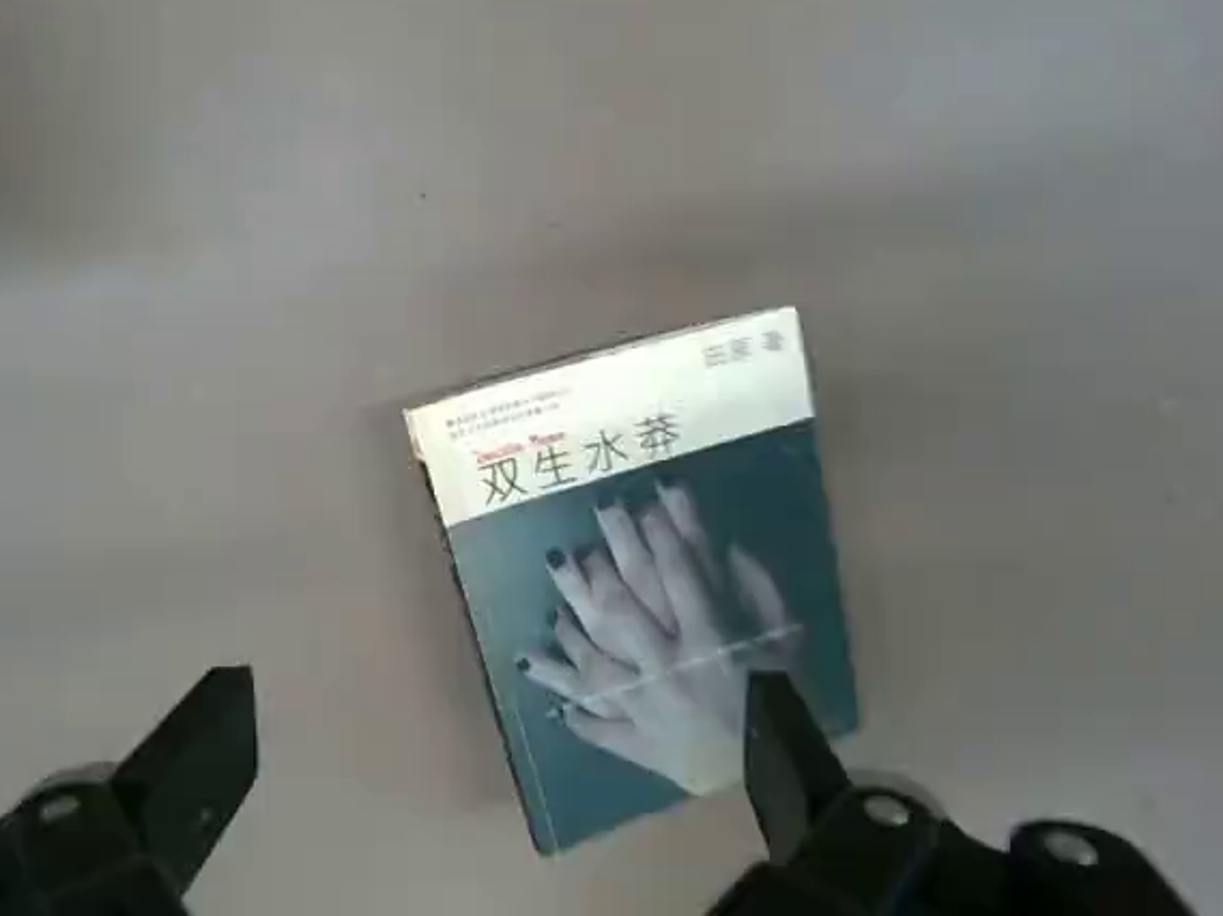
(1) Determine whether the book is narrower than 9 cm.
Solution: no
